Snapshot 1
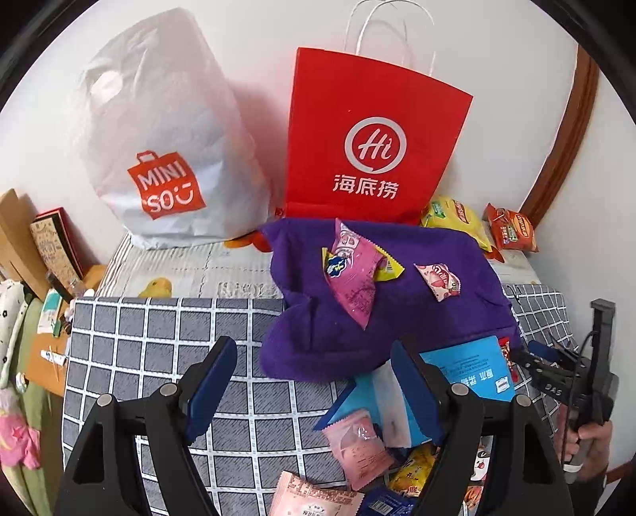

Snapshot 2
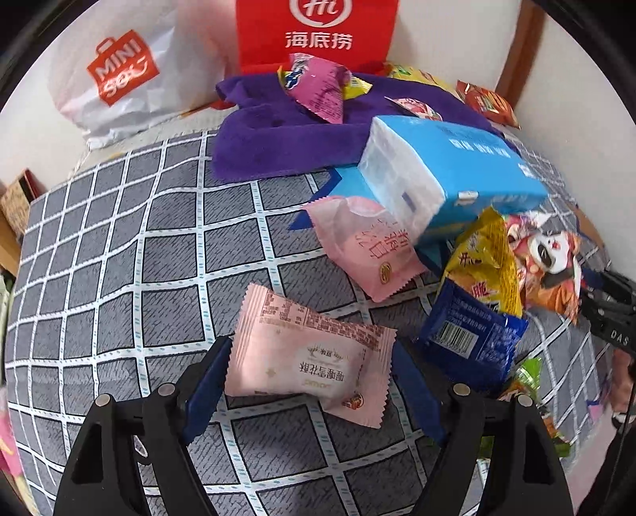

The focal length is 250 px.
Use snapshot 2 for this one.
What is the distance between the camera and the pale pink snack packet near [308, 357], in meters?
Around 0.095 m.
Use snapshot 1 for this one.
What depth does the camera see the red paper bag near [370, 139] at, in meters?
Around 0.272 m.
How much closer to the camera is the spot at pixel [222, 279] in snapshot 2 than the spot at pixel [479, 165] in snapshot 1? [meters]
0.281 m.
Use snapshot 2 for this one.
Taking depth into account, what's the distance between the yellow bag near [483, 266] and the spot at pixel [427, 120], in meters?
Around 0.118 m.
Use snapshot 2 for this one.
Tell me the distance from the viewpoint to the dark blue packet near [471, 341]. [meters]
Around 0.093 m.
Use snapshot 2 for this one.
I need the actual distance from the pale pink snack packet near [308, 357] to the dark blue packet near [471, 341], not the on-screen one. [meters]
Around 0.075 m.
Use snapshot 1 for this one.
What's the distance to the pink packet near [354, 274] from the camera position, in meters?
Around 0.255 m.
